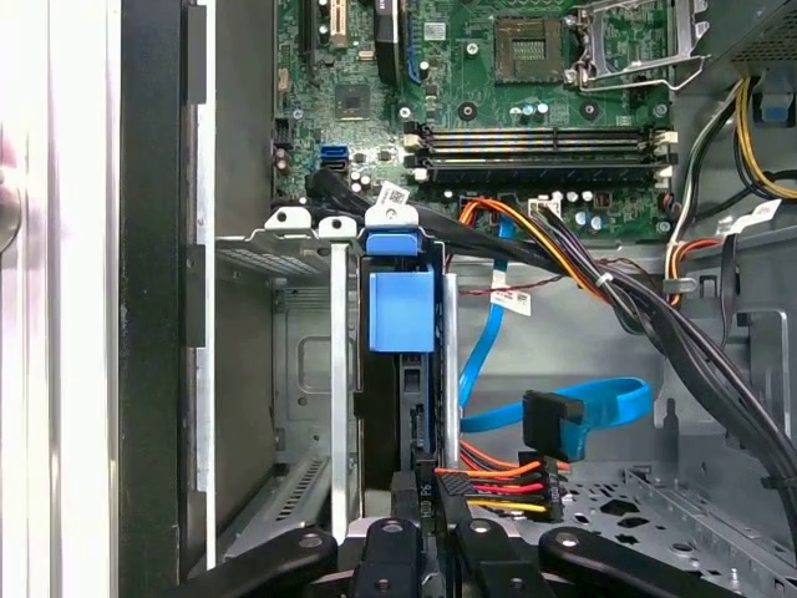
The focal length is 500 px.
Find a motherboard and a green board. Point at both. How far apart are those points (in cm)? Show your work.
Motherboard: pixel (446, 100), depth ~ 30.4 cm
Green board: pixel (443, 25), depth ~ 30.6 cm
Offset in the image plane ~ 4.8 cm
Depth offset = 30.6 - 30.4 = 0.2 cm
Total distance = sqrt(offset in the image plane**2 + depth offset**2) = sqrt(4.8**2 + 0.2**2) = 4.8 cm
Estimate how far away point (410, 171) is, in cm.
30.3
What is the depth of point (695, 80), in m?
0.292
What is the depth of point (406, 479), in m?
0.157
